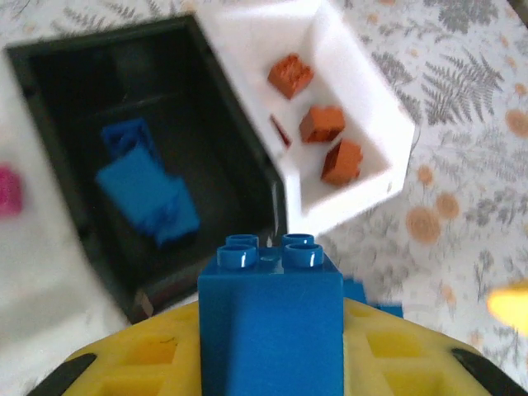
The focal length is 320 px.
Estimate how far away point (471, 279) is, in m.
0.311
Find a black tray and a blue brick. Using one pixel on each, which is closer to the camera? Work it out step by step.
Black tray: at (157, 72), depth ≈ 24.8 cm
Blue brick: at (272, 313), depth ≈ 6.7 cm
Depths: 6.7 < 24.8
Closer: blue brick
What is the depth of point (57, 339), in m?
0.180
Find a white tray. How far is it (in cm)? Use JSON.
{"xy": [250, 36], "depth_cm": 26.4}
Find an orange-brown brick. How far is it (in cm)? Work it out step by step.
Position in the image: (343, 160)
Edges: (337, 186), (349, 140)
Apparent span = √((349 − 337)² + (186 − 140)²) = 48 px
True span ≈ 4.1 cm
Depth = focal length × true span ÷ apparent span = 320 × 4.1 ÷ 48 = 27.3 cm
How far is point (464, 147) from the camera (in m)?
0.362
